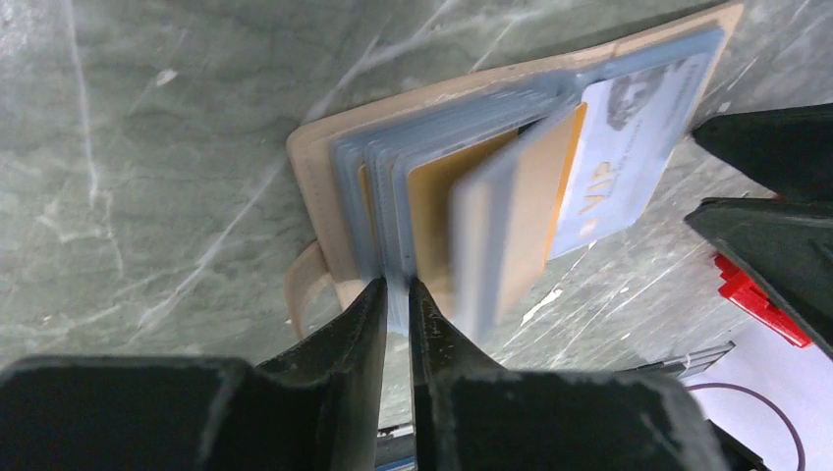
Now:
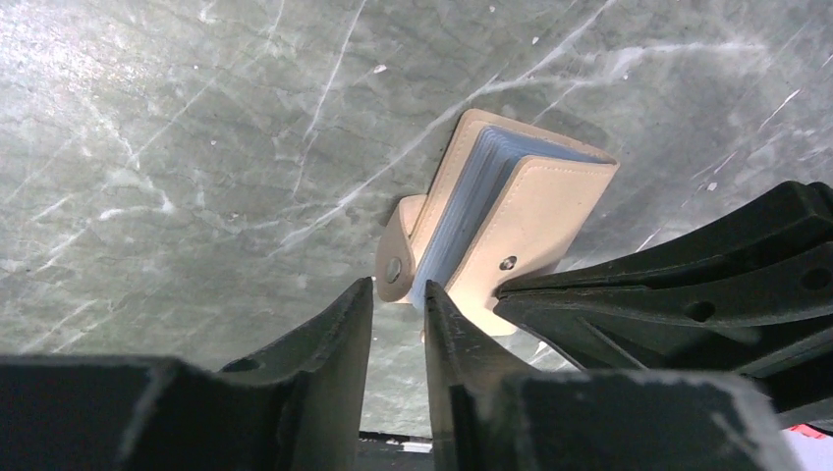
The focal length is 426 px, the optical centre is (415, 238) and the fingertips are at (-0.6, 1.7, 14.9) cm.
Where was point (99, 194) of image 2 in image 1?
out of view
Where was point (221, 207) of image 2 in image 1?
[16, 316]
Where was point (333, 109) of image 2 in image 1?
[117, 155]
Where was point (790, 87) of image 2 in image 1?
out of view
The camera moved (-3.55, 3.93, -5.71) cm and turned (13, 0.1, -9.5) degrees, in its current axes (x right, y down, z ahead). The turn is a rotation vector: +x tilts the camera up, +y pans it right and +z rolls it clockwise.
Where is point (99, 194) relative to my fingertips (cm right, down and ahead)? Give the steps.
In image 1: out of view, so can't triangulate
Depth by eye ≈ 14.6 cm
Right of the camera ≈ -11.0 cm
Down from the camera ≈ -1.5 cm
Offset = (right, down, depth) − fingertips = (-11.0, -1.5, 14.6) − (-0.6, 1.7, 14.9) = (-10.4, -3.2, -0.3) cm
Between the fingers? no
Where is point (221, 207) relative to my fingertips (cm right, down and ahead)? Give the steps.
In image 1: (16, 316)
Lens distortion: small
Without the rotation = (16, 316) rotated by (-13, -0.1, 9.5) degrees = (-22, 349)
Parallax in x = -22 − 221 = -243 px
Pixels from centre = -22 − 415 = -437 px
Depth = (focal length × move right − pixels from centre × move ahead) ÷ parallax = (426 × (-3.55) − (-437) × (-5.71)) ÷ (-243) = (-1512.3 − 2495.27) ÷ (-243) = -4007.57 ÷ (-243) = 16.5 cm
Right of the camera = (x − centre x) × depth ÷ focal length = (221 − 415) × 16.5 ÷ 426 = -7.5 cm
Down from the camera = (y − centre y) × depth ÷ focal length = (207 − 238) × 16.5 ÷ 426 = -1.2 cm
Offset = (right, down, depth) − fingertips = (-7.5, -1.2, 16.5) − (-0.6, 1.7, 14.9) = (-6.9, -2.9, 1.6) cm
Between the fingers? no
